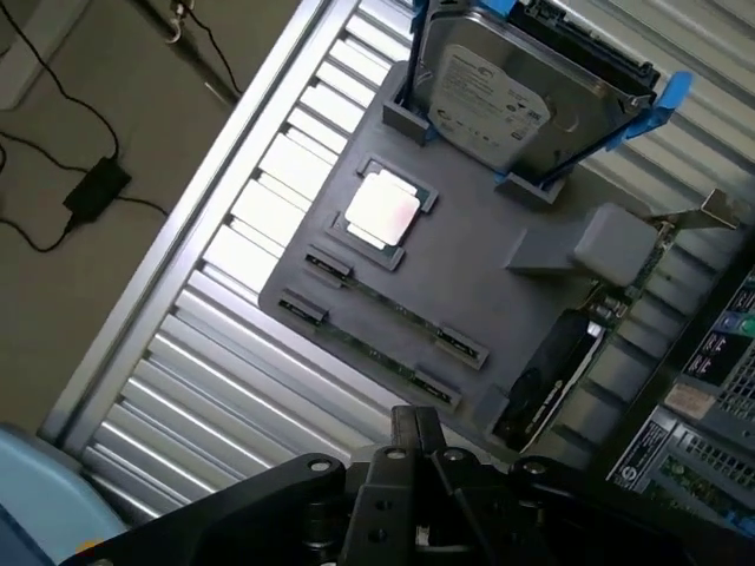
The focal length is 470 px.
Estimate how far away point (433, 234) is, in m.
0.333
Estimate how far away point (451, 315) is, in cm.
33.5
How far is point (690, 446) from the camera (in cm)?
30.3
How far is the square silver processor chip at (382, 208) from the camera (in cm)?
32.2
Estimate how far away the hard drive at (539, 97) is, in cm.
21.7
